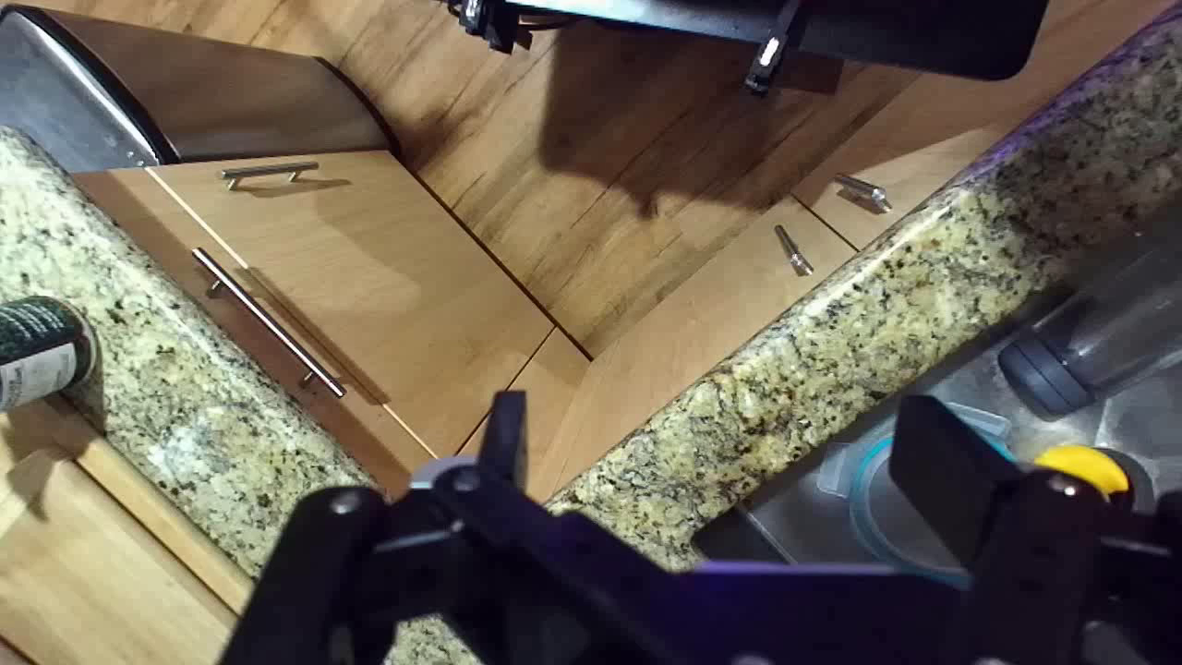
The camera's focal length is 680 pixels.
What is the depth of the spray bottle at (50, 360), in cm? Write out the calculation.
True size ≈ 8.8 cm
Edge pixels: (50, 296), (50, 395)
Size in the image = 395 - 296 = 99 px
Depth = focal length · true size / size in the image = 680 · 8.8 / 99 = 60.4 cm
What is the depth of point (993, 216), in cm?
45.3
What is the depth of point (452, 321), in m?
1.04
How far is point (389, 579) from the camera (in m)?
0.11
